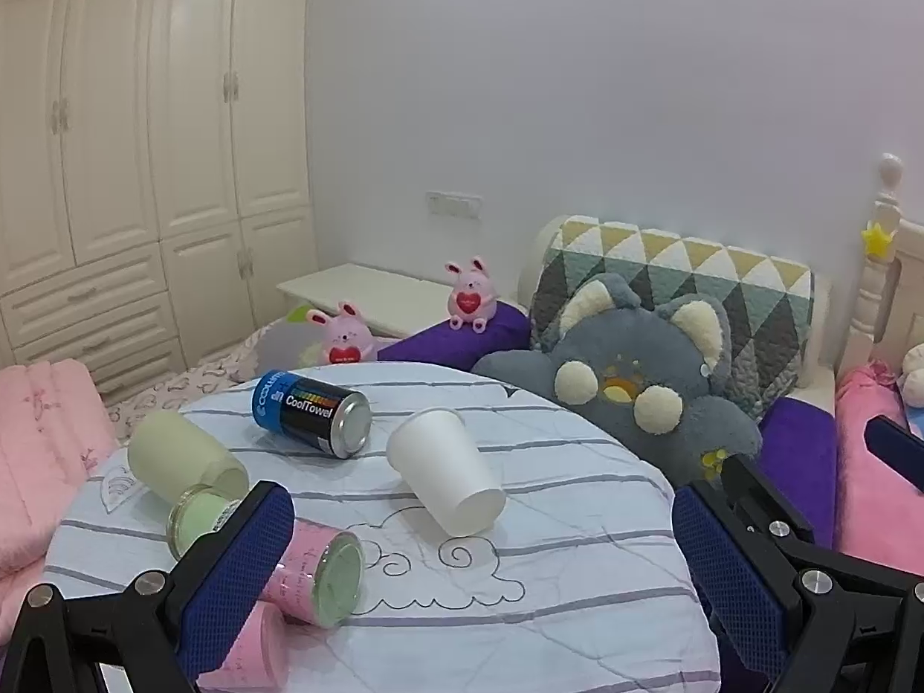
In standard image pixel coordinates, would the check x(the white paper cup) < x(the pale green jar) pass?
1: yes
2: no
2
If x-coordinates increased from the right edge toward the left edge, would the white paper cup have a lower x-coordinate than the pale green jar?
1: no
2: yes
2
